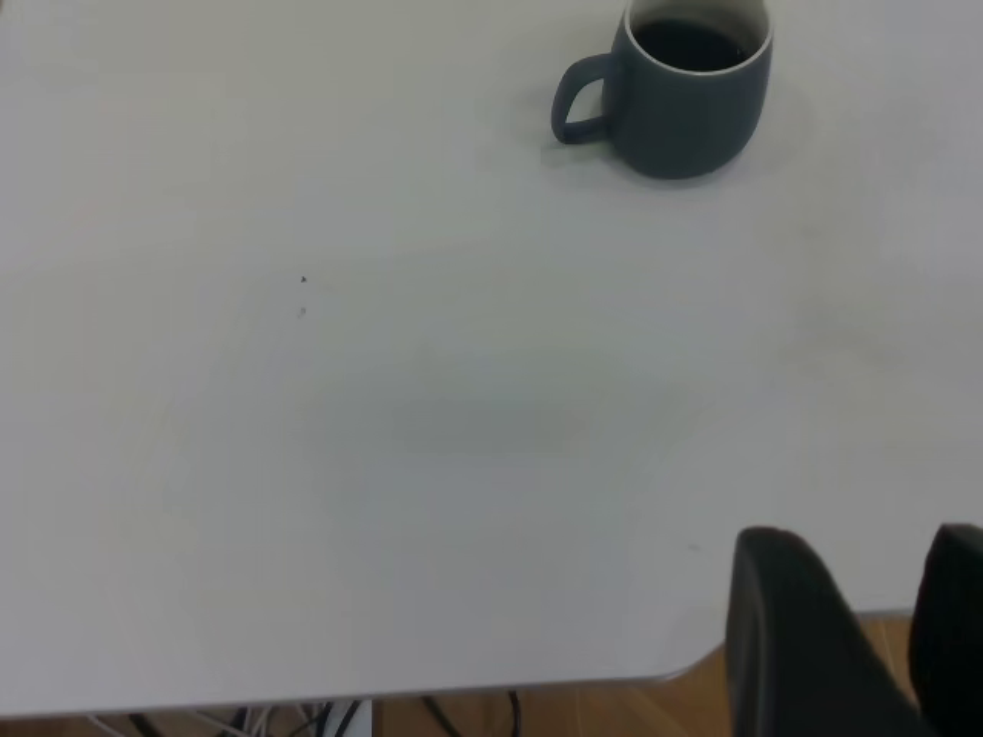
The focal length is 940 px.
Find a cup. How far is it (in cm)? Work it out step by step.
Pixel: (693, 92)
Edge pixels: (556, 89), (765, 89)
Size in pixels = 765 - 556 = 209 px
Actual size: about 11.7 cm
Distance = focal length * actual size / size in pixels = 940 * 11.7 / 209 = 52.6 cm
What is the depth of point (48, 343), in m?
0.53
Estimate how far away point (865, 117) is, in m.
0.58
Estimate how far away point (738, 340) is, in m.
0.52
